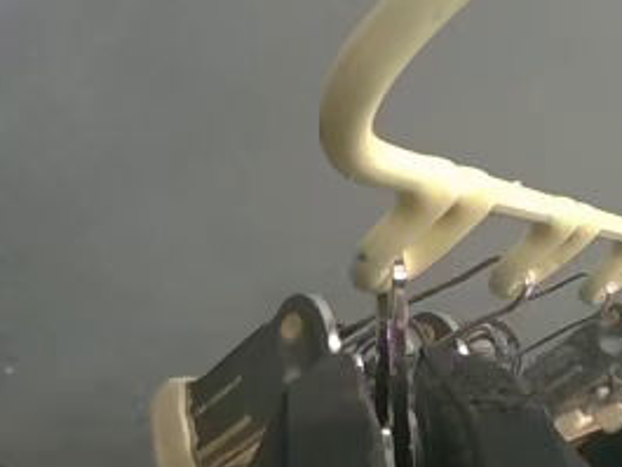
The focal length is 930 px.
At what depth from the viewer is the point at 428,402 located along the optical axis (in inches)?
3.32

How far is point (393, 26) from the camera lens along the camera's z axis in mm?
83

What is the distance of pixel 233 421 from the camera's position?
0.402ft

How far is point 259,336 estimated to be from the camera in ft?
0.39

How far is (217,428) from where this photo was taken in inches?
4.93

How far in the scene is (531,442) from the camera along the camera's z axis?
0.07 m
